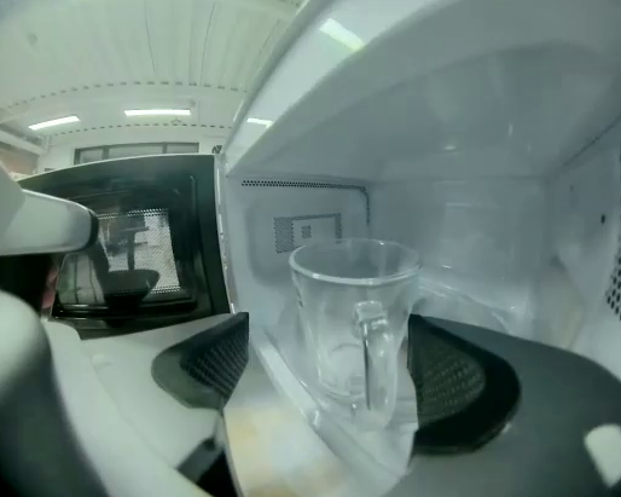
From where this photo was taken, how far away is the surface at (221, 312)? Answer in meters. 0.237
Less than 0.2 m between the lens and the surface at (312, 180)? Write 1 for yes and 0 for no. 0
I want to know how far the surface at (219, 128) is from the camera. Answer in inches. 147.6
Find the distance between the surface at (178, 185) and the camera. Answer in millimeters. 183
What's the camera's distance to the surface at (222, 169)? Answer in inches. 7.5
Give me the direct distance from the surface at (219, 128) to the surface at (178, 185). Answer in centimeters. 504.4
